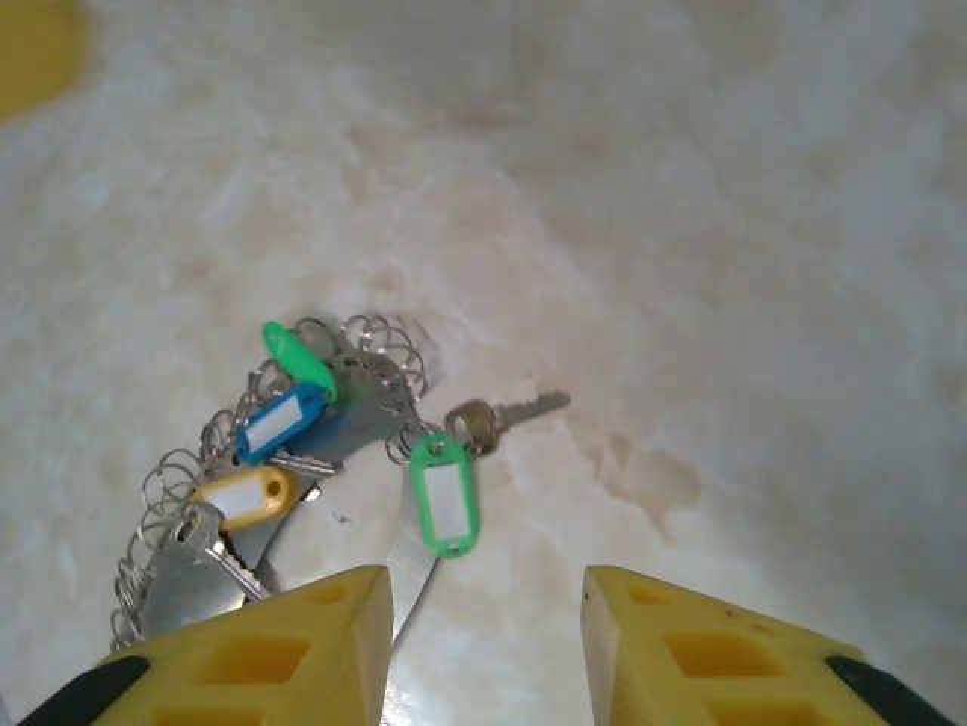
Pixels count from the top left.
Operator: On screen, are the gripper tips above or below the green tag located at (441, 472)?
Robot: Below
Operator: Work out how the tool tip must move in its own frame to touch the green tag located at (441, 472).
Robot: 1.7 cm left, 6.8 cm down, 12.8 cm forward
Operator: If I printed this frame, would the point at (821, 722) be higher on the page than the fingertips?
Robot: No
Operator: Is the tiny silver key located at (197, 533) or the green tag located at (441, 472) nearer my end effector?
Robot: Nearer: the green tag
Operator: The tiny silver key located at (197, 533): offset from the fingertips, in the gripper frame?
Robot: 12.8 cm left, 10.7 cm down, 13.7 cm forward
